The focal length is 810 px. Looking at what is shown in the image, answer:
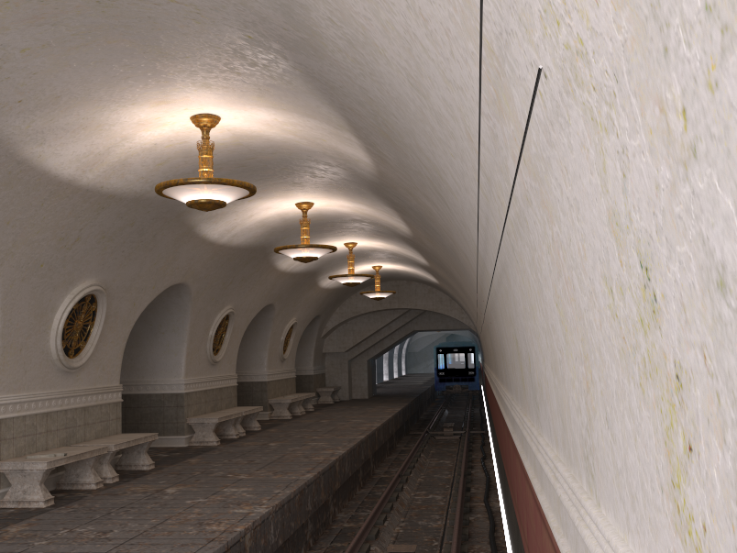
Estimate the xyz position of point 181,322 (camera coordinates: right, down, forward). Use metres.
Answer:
(-3.41, 0.83, 14.73)

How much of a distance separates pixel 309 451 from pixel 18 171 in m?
7.31

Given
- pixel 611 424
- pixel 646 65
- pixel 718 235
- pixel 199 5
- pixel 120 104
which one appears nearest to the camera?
pixel 718 235

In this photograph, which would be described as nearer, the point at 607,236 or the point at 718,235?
the point at 718,235

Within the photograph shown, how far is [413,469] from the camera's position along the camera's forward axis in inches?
721

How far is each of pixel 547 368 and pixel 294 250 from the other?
10.2 meters

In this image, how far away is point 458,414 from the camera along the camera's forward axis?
118ft

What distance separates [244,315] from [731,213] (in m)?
17.5

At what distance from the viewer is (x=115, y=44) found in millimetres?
6249

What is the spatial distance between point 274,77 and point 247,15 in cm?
137

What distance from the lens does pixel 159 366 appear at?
14964 mm

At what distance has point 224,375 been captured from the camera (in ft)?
56.5

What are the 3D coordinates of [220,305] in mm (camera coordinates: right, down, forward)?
(-2922, 579, 15991)

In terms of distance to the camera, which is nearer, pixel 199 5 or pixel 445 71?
pixel 445 71

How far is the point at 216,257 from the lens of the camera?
14026 millimetres

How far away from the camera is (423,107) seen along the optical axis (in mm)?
3867

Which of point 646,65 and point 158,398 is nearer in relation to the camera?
point 646,65

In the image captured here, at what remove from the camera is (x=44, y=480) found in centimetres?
903

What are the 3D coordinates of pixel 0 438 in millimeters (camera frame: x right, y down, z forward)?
(-4138, 1824, 9059)

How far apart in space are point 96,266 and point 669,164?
1046 centimetres

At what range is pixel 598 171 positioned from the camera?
43.6 inches

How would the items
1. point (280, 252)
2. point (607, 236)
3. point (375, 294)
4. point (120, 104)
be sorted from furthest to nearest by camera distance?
point (375, 294), point (280, 252), point (120, 104), point (607, 236)

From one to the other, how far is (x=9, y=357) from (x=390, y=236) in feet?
26.2
